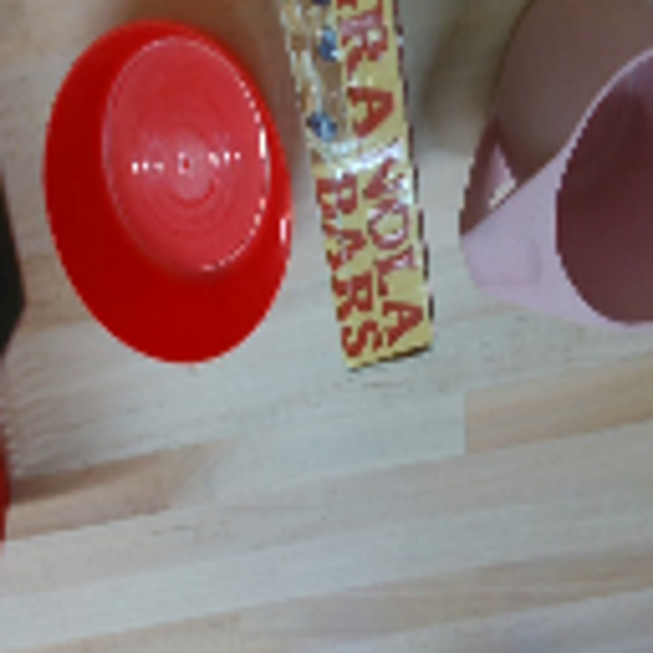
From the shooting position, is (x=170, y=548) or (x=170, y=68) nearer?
(x=170, y=68)

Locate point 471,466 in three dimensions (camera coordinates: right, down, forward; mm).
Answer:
(92, 68, 401)

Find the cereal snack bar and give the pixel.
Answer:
[369, 191]

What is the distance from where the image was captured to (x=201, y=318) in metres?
0.329

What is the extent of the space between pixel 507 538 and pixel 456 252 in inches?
6.41

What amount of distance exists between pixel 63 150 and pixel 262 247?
0.101 m

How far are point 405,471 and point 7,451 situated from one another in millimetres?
250

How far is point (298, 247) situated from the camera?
0.345 meters

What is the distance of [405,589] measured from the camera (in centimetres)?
44.0

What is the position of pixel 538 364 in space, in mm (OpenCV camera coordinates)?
(125, 18, 374)

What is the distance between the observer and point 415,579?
1.432 feet

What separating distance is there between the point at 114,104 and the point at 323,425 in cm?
18.1

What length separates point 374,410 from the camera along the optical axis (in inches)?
15.17

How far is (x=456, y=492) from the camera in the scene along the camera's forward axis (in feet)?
1.340

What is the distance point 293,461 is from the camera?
399 millimetres

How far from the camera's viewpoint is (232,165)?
32.5 cm

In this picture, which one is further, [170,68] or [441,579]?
[441,579]
